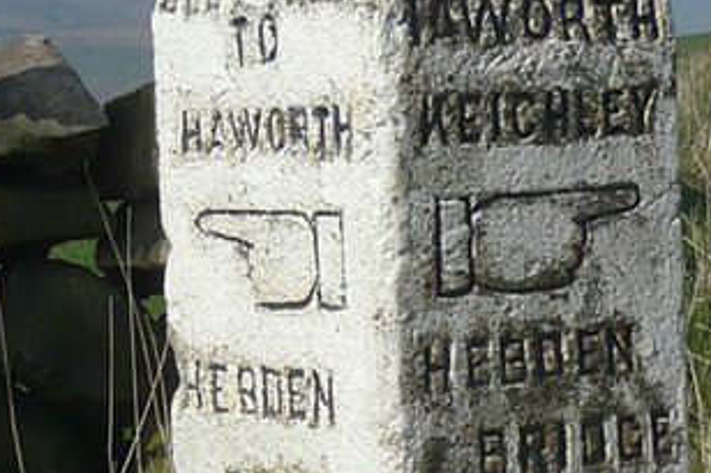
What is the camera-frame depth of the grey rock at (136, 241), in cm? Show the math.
Edges: (140, 199), (140, 296)
Real span across the line of sight ≈ 25.3 cm
Span in the image = 296 − 199 = 97 px
Focal length ≈ 2280 px
Depth = focal length × real span / span in the image = 2280 × 25.3 / 97 = 594.7 cm
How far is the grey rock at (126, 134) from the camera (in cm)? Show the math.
Edges: (126, 92), (128, 201)
Real span across the line of sight ≈ 27.6 cm
Span in the image = √((128 − 126)² + (201 − 92)²) = 109 px
Depth = focal length × real span / span in the image = 2280 × 27.6 / 109 = 577.3 cm
